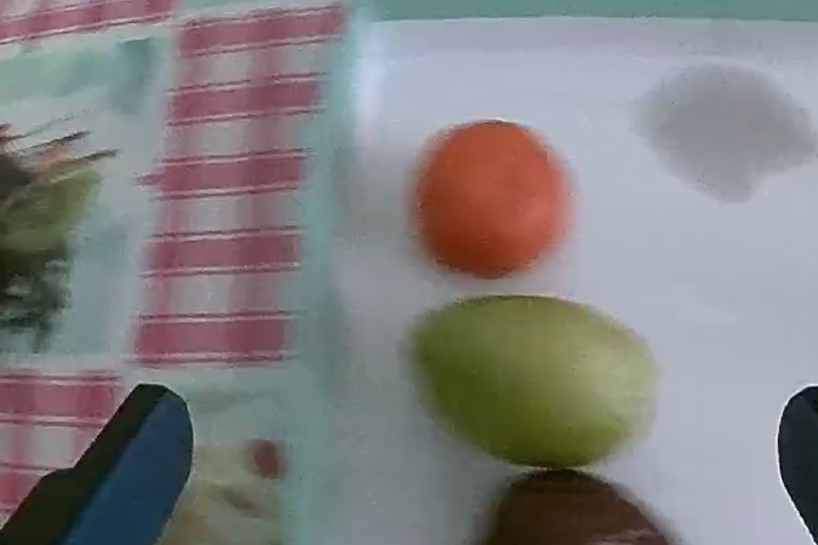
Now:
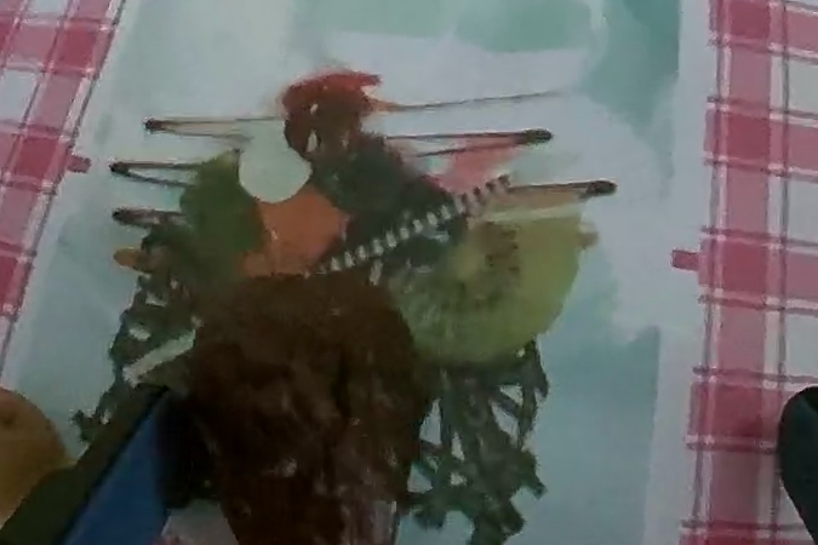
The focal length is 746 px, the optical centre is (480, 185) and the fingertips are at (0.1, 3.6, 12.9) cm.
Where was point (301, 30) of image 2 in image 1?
out of view
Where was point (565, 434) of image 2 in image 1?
[80, 278]
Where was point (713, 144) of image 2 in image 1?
[170, 115]
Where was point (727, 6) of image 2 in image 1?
[186, 34]
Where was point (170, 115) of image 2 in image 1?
out of view
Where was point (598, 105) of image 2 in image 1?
[110, 111]
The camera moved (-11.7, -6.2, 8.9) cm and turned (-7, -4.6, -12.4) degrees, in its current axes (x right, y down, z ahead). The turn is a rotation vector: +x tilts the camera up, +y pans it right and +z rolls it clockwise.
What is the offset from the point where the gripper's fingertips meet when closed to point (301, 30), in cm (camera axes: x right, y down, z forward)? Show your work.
In image 1: out of view, so can't triangulate
Depth by eye ≈ 14.4 cm
Right of the camera ≈ -3.6 cm
Down from the camera ≈ -3.1 cm
From the fingertips = (right, down, depth) - fingertips = (-3.6, -3.1, 14.4) - (0.1, 3.6, 12.9) = (-3.7, -6.7, 1.5) cm
Would closing now pinch that exact spot? no
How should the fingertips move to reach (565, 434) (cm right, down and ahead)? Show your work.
In image 1: (80, 278)
Lens distortion: too large to triangulate
Depth by eye ≈ 11.6 cm
Right of the camera ≈ 1.4 cm
Down from the camera ≈ 4.1 cm
From the fingertips = (right, down, depth) - fingertips = (1.4, 4.1, 11.6) - (0.1, 3.6, 12.9) = (1.3, 0.5, -1.3) cm
Would closing now pinch that exact spot? yes
